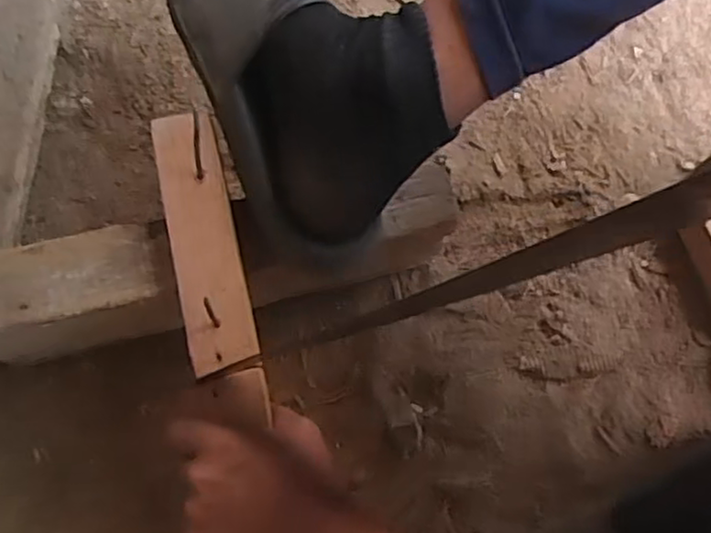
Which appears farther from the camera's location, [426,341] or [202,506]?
[426,341]

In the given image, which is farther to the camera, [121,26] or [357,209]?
[121,26]

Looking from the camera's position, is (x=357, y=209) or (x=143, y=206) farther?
(x=143, y=206)

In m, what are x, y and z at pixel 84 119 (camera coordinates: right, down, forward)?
(-0.239, -0.130, 0.607)

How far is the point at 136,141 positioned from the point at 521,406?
0.397 m

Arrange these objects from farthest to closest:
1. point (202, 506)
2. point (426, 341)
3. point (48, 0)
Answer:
point (48, 0) > point (426, 341) > point (202, 506)

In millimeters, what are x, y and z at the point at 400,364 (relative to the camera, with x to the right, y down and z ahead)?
(37, 79, 555)

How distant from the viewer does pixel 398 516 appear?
0.517 metres

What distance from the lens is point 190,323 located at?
42.3 centimetres

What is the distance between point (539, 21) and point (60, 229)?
427mm

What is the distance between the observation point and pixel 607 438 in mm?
528

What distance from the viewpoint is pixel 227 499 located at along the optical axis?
14.47 inches

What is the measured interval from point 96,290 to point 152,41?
28.0 centimetres

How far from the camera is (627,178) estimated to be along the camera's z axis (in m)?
0.585

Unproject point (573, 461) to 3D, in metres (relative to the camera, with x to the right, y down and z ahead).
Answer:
(0.166, 0.149, 0.525)

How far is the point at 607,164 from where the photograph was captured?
590 millimetres

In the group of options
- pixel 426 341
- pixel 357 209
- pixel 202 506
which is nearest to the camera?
pixel 202 506

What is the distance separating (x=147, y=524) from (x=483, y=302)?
316 millimetres

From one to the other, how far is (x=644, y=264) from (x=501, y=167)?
14.2 centimetres

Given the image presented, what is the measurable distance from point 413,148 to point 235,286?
0.455 ft

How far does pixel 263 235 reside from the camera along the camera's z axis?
48.1 cm

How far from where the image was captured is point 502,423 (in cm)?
54.4

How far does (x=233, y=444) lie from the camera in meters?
0.379
